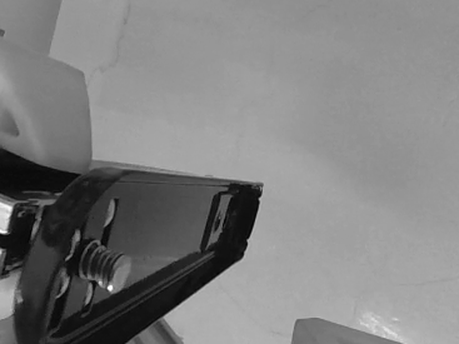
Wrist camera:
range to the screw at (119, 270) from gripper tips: 2.2 cm
